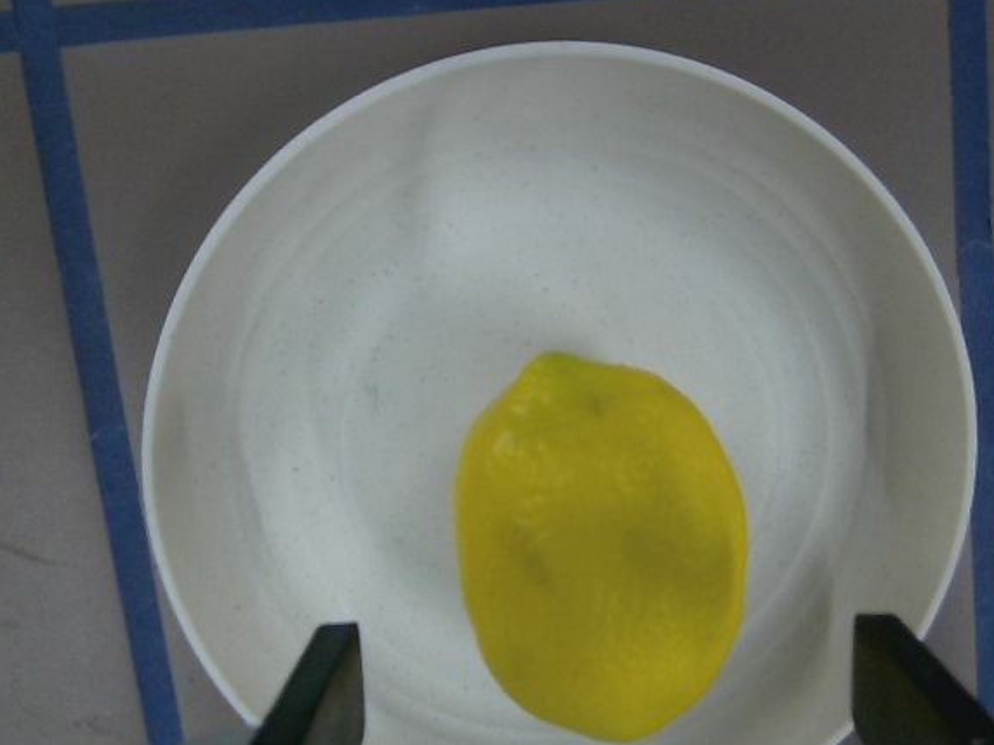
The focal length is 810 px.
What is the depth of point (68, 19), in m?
0.197
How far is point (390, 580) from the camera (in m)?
0.216
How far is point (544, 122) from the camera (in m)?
0.194
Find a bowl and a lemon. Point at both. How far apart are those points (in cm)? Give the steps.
Bowl: pixel (602, 202), depth ≈ 20.4 cm
Lemon: pixel (602, 523), depth ≈ 15.7 cm
Difference in the image plane ≈ 7.1 cm
Depth difference = 20.4 − 15.7 = 4.7 cm
Straight-line distance = √(difference in the image plane² + depth difference²) = √(7.1² + 4.7²) = 8.5 cm
